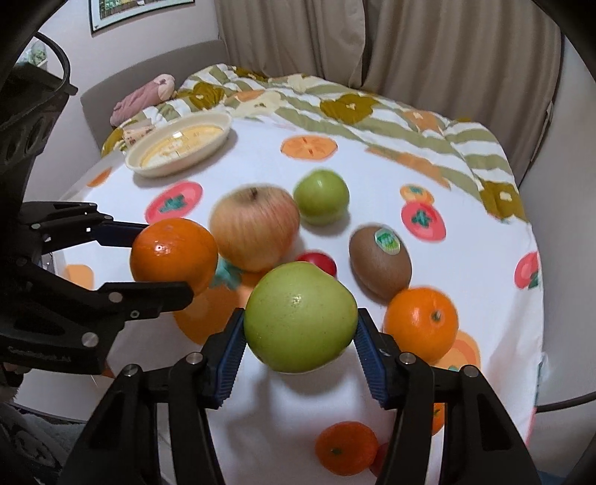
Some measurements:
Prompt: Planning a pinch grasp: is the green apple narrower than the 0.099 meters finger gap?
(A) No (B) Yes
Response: B

